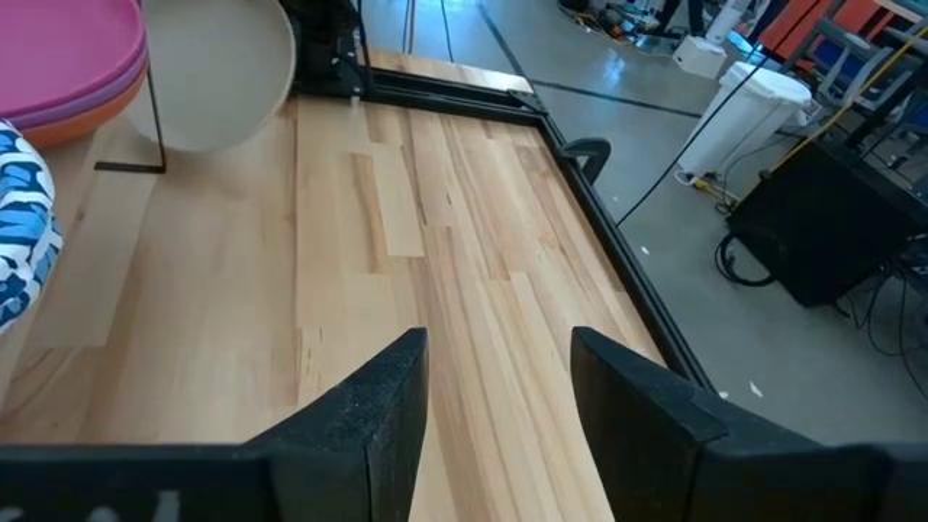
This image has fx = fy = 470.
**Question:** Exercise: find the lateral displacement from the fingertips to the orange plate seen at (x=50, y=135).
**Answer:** Just about 9.4 inches left.

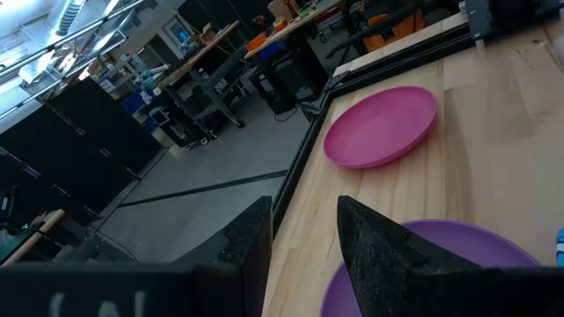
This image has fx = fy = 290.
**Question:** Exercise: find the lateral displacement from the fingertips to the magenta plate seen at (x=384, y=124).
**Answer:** Just about 6.5 inches right.

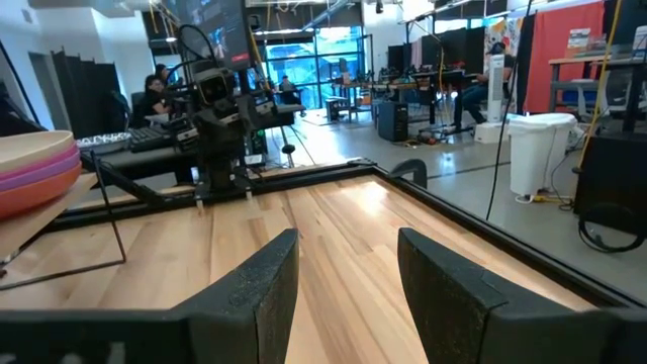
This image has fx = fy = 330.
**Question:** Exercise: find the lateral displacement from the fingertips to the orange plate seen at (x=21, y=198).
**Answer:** Just about 11.4 inches left.

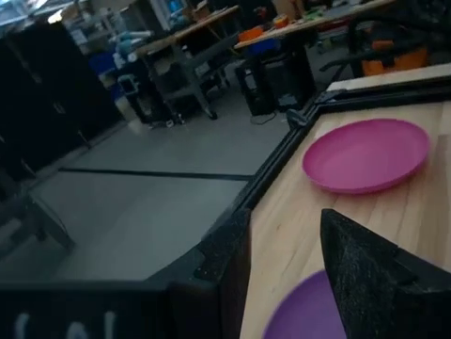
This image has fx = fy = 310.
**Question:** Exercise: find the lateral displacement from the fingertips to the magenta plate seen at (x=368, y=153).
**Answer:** Just about 6.5 inches right.

